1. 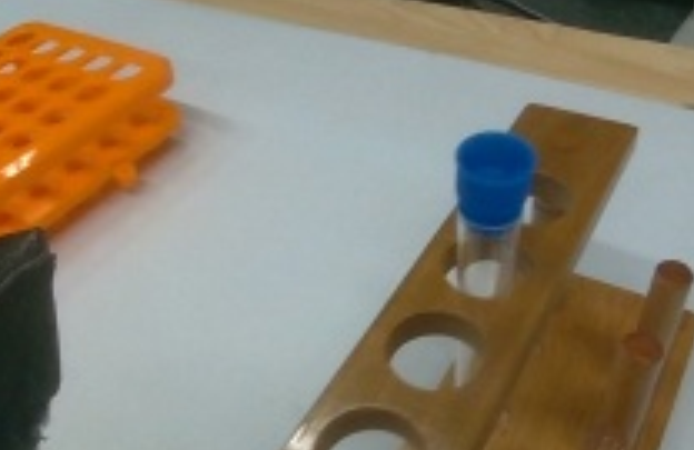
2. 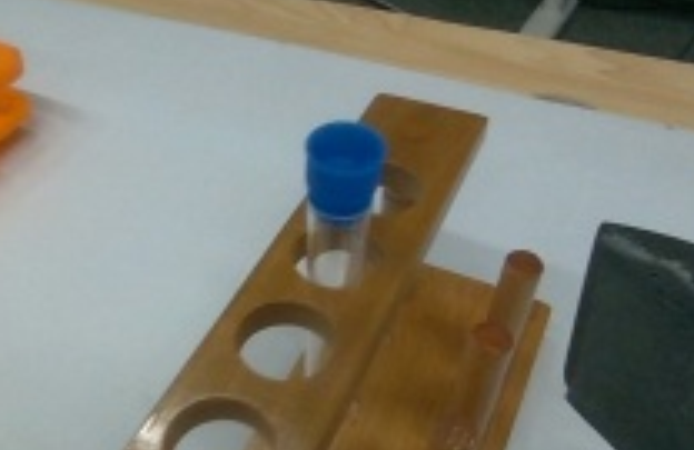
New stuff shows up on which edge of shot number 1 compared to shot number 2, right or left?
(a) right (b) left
b
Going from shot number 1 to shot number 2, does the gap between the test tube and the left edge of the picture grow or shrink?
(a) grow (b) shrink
b
